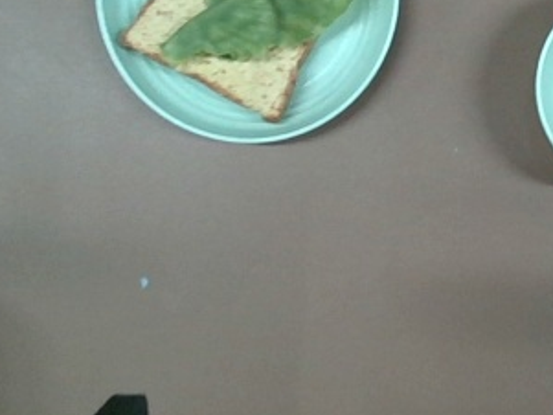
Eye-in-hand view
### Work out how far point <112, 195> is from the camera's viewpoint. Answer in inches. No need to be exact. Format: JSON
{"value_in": 21}

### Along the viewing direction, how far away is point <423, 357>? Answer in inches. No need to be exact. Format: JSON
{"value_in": 20}

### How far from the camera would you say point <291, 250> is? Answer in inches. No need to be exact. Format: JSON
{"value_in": 20}

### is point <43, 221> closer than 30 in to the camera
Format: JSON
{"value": true}

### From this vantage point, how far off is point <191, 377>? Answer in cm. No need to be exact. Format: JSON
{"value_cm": 53}

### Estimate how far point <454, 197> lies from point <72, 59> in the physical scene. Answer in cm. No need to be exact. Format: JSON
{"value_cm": 28}

